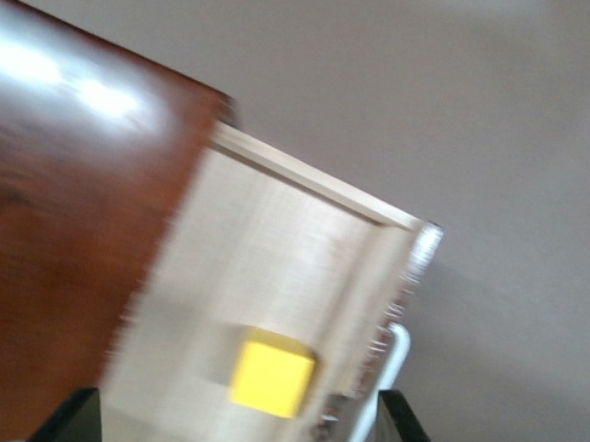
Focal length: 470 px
Question: How far from the camera would you say the block is (inches)? Leave out the unit.
Answer: 13.6

Question: Depth estimate for the spot at (253, 376), please. (Unit: inches) Leave out the unit.
Answer: 13.5

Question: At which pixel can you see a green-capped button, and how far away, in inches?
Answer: no green-capped button in view

